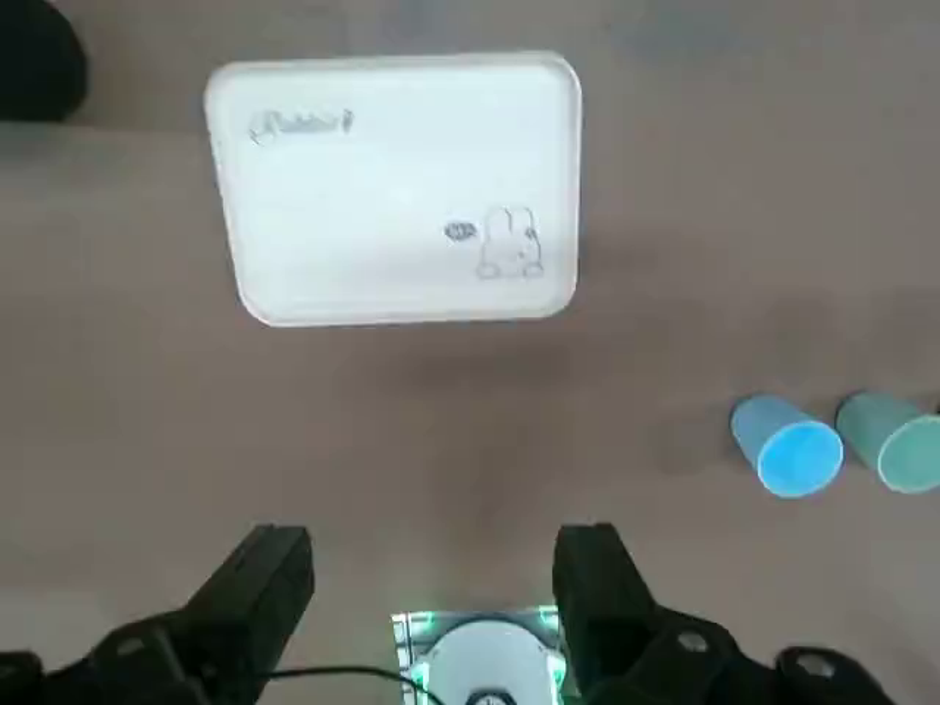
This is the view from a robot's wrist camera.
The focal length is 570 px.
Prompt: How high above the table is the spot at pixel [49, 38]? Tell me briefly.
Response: The spot at pixel [49, 38] is 3.5 cm above the table.

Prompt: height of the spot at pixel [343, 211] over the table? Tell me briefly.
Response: Relative to the table, the height of the spot at pixel [343, 211] is 0.0 cm.

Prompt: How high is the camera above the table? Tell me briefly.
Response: The lens's height over the table is 51.8 cm.

